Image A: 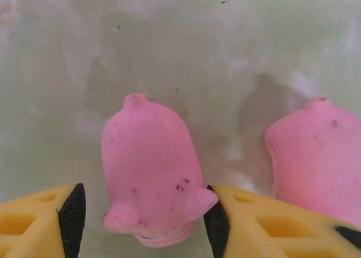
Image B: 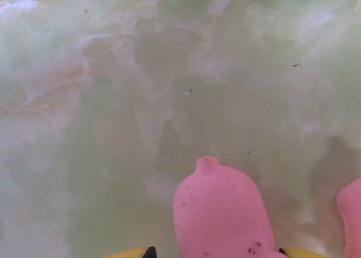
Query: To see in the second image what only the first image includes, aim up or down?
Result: Down.
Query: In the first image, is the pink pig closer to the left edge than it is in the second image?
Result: Yes.
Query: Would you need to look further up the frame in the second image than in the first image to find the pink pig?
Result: No.
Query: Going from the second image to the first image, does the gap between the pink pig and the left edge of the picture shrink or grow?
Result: Shrink.
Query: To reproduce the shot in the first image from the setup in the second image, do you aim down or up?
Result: Down.
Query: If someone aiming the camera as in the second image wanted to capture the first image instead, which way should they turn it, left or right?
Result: Right.
